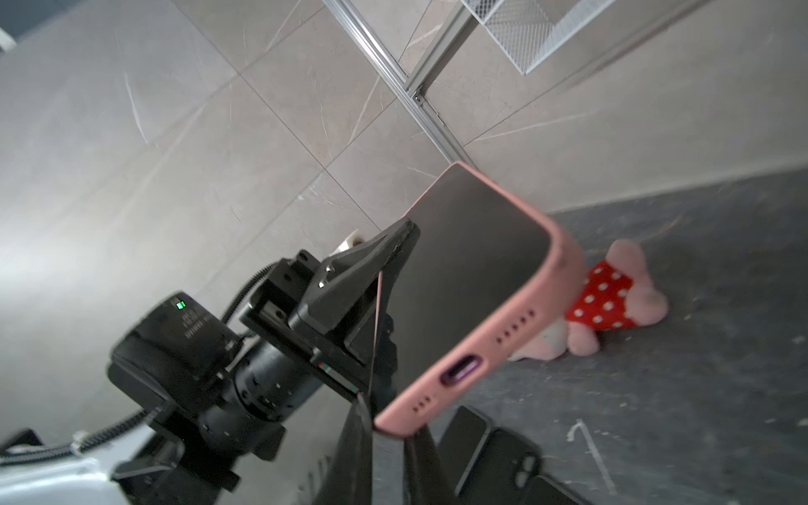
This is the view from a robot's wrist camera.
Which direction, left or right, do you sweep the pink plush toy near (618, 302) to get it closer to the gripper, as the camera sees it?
left

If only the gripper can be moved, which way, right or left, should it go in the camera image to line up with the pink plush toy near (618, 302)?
right

